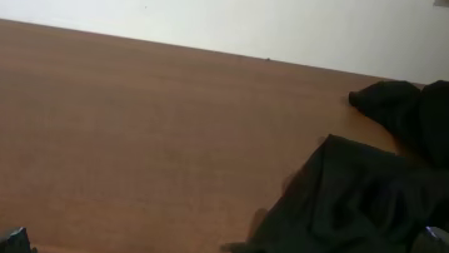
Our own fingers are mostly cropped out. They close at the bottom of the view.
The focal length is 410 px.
How far does the camera sit from the black cloth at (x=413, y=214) in cm? Roughly is fine. Don't use digits.
Answer: Thirty-one centimetres
If the gripper were to line up with the black cloth, would it shift left or right?
Answer: Right
